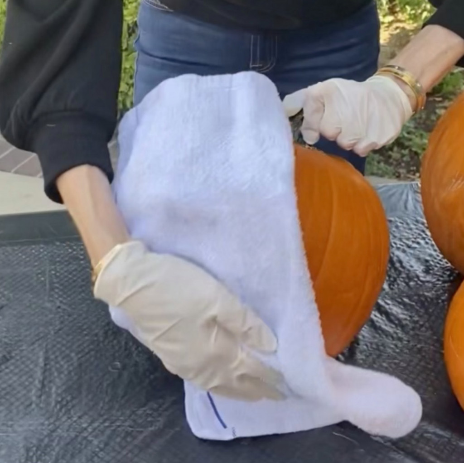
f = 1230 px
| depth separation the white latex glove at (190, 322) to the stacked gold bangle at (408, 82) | 22 cm |
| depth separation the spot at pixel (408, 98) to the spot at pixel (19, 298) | 21 cm |
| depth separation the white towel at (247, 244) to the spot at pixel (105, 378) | 24 cm |
